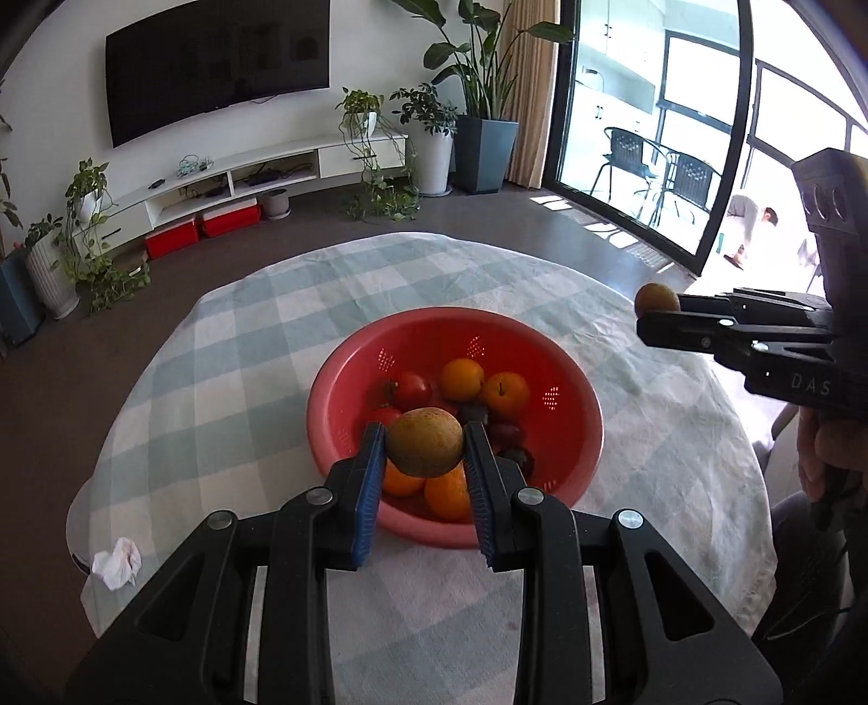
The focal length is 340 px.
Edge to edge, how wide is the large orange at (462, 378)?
approximately 3.7 cm
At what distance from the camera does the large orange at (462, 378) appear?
approximately 26.9 cm
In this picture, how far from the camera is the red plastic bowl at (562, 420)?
approximately 23.3 cm
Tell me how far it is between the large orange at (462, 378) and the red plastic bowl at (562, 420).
approximately 8.7 cm
